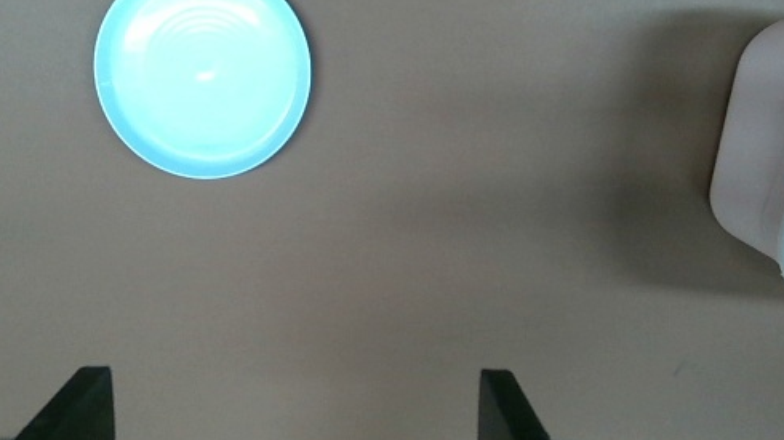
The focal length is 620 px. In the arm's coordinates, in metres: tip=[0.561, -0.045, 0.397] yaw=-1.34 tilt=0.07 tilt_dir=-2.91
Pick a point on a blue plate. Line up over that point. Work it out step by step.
Blue plate: at (204, 63)
Where the gripper would land: (323, 169)
Error right in the picture ≈ -0.103 m
Error up in the picture ≈ 0.096 m
Picture right, in the arm's axes = (cos(yaw), sin(yaw)) = (cos(-1.34), sin(-1.34)) = (0.229, -0.973)
Picture up, in the arm's axes = (-sin(yaw), cos(yaw)) = (0.973, 0.229)
Move = error right * picture right + error up * picture up = -0.103 * (0.229, -0.973) + 0.096 * (0.973, 0.229) = (0.070, 0.122) m
Target = tip + move = (0.561, -0.045) + (0.070, 0.122) = (0.631, 0.077) m
Length of the move = sqrt(0.070^2 + 0.122^2) = 0.141 m
Lined up to begin with (within 0.02 m)? 0.141 >= 0.02, so no
